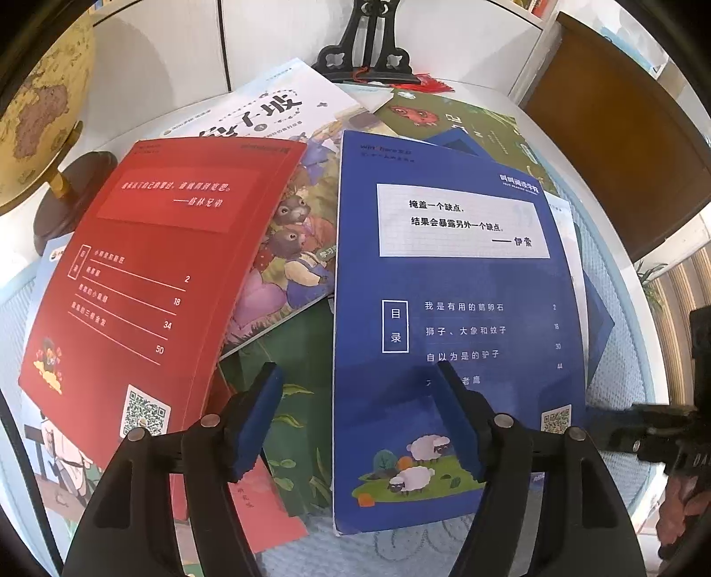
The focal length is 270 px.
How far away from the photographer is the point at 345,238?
0.434 feet

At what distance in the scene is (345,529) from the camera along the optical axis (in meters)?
0.093

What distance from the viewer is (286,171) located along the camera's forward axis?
5.81 inches

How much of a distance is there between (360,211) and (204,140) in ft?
0.441

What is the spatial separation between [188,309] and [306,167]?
0.106 meters

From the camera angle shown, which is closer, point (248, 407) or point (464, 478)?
point (248, 407)

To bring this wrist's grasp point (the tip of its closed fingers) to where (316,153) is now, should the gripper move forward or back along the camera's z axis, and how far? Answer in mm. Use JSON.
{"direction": "forward", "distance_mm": 27}

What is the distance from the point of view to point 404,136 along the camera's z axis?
0.634 feet

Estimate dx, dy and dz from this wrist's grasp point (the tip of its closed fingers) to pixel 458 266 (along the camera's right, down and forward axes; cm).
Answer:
(5.7, -5.1, 0.7)

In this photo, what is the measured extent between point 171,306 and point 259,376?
59 mm

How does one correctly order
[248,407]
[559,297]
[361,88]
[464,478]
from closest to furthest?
1. [248,407]
2. [464,478]
3. [559,297]
4. [361,88]

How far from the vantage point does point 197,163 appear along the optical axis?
14.6cm

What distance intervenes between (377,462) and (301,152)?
17.8cm

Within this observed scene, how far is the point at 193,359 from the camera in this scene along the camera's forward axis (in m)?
0.106

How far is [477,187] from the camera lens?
156 millimetres

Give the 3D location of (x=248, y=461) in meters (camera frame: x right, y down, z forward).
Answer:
(-0.033, 0.052, 0.070)

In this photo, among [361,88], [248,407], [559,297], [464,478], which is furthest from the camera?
[361,88]

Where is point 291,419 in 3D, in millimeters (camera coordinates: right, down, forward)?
(-29, 58, 117)

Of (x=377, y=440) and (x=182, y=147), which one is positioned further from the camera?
(x=182, y=147)

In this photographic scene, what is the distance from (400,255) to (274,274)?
63 mm

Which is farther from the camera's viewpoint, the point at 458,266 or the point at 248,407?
the point at 458,266

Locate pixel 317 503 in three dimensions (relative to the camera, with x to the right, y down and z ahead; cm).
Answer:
(-1.7, 10.0, 10.3)

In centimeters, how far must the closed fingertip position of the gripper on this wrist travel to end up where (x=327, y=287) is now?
4.1

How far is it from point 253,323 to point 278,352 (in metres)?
0.018

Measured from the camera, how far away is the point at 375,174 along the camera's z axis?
146mm

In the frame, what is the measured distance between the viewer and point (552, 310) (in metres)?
0.138

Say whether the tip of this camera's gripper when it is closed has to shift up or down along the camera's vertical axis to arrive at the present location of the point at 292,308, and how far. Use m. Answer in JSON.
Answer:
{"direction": "up", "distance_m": 0.029}
